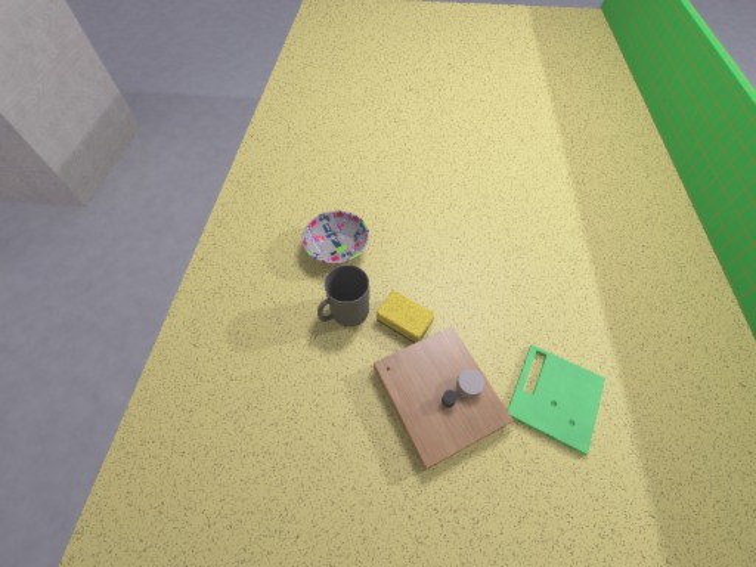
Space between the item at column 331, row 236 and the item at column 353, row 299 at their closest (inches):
1.8
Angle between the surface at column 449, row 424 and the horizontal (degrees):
0
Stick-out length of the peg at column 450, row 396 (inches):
0.8
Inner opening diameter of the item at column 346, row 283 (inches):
2.9
